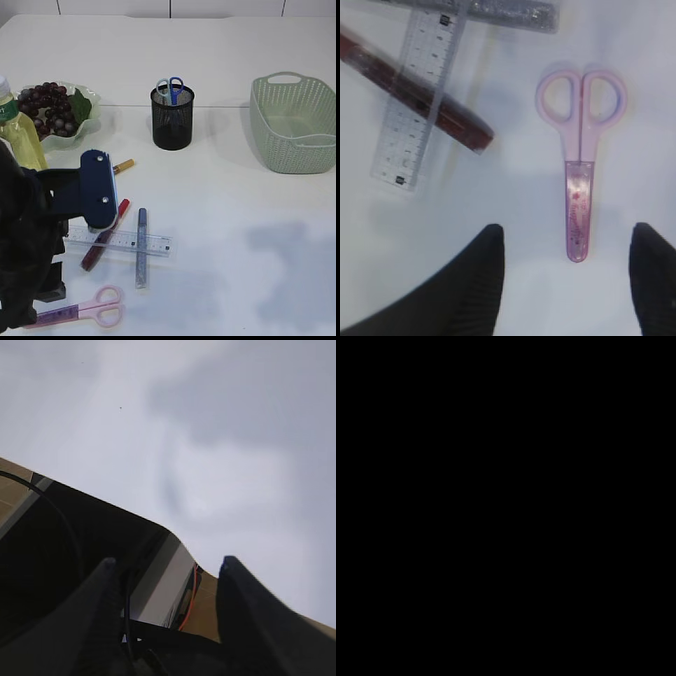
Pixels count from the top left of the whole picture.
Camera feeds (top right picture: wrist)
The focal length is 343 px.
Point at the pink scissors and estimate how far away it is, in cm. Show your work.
Pixel: (579, 165)
Edges: (578, 262), (581, 77)
Size in the image = √((581 - 578)² + (262 - 77)²) = 185 px
True size ≈ 12.0 cm
Distance from the camera = focal length × true size / size in the image = 343 × 12.0 / 185 = 22.2 cm
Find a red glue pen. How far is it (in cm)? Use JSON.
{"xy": [412, 94], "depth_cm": 21.0}
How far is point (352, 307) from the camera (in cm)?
26.4
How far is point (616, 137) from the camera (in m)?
0.211
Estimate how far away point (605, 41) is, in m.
0.199
